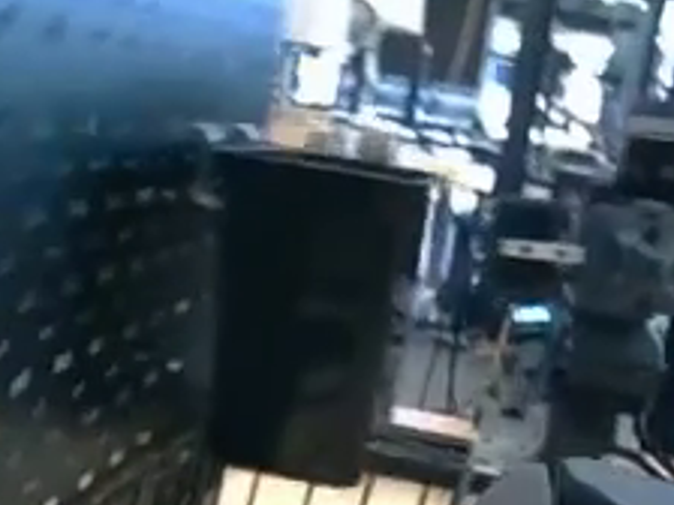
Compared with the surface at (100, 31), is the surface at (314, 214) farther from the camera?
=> yes
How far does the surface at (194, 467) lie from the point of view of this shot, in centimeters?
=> 48.1
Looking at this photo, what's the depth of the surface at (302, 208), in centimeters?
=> 39.0
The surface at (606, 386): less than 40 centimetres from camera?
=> no
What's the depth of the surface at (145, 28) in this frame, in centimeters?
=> 35.0
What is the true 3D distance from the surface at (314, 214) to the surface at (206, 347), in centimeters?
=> 10.8
